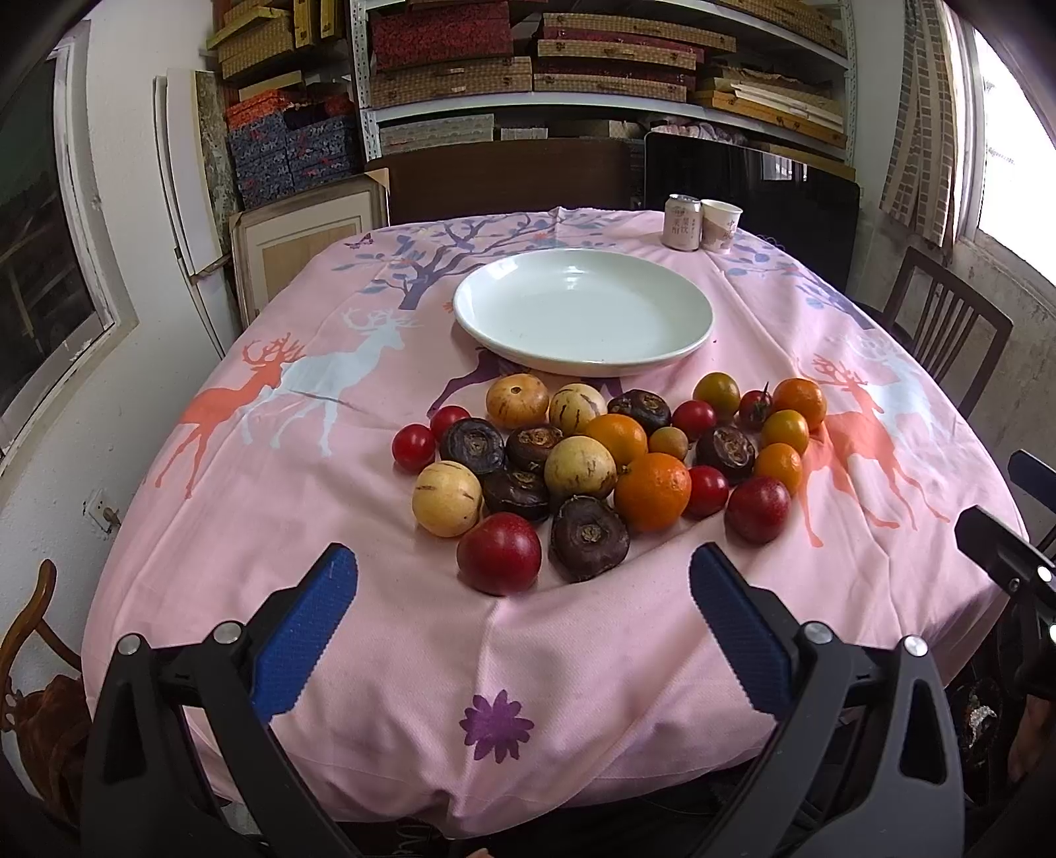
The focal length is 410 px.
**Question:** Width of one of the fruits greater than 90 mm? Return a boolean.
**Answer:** False

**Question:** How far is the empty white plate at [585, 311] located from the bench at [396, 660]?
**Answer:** 361 mm.

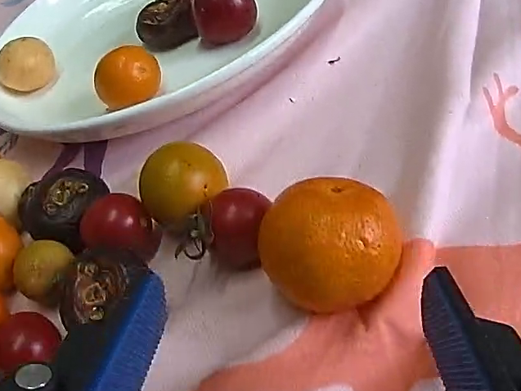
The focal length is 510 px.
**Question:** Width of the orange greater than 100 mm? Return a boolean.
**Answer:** False

